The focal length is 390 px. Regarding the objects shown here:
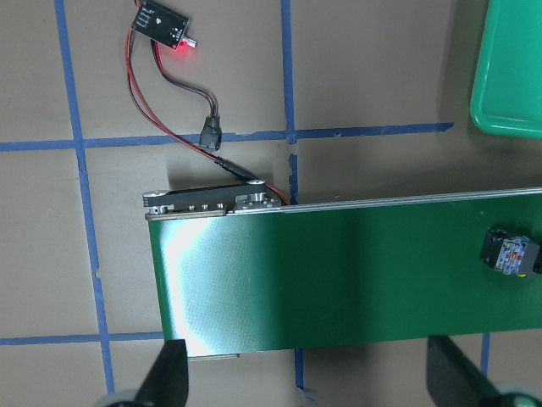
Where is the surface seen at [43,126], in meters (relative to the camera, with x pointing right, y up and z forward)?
(-0.256, 0.087, 0.436)

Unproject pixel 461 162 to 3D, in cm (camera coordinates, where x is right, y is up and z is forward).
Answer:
(21.8, 5.0, 45.7)

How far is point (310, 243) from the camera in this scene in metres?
0.396

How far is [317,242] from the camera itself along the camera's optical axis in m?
0.396

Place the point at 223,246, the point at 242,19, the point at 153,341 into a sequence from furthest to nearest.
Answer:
the point at 153,341, the point at 242,19, the point at 223,246

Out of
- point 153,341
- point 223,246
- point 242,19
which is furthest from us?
point 153,341

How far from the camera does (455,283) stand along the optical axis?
0.409m

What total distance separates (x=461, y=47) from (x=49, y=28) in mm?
446

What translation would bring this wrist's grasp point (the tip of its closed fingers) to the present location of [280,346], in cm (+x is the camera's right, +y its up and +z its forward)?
(-0.5, -9.2, 25.5)

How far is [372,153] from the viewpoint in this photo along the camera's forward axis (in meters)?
0.452

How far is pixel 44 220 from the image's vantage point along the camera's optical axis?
1.499ft

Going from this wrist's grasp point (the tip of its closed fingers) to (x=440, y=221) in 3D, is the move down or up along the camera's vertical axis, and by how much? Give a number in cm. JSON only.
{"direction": "up", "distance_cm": 4.1}

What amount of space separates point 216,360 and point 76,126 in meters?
0.325

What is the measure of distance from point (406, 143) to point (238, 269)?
0.238 meters

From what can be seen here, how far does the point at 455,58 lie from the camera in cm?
43.4

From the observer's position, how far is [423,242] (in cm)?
40.0

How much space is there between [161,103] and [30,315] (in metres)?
0.307

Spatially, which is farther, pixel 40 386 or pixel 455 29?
pixel 40 386

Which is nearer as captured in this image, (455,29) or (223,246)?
(223,246)

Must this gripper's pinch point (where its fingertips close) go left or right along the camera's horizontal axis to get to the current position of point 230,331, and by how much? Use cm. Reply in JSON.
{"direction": "left", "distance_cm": 5.7}

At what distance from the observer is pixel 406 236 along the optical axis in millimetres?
398

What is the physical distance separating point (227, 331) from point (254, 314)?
0.034 meters

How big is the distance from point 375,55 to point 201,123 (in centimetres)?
20.6

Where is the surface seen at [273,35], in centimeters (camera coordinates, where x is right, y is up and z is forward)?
(0.1, 18.3, 42.4)

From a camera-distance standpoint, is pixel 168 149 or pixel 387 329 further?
pixel 168 149

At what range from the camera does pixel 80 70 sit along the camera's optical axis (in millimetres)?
426

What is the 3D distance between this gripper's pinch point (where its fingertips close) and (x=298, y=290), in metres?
0.247
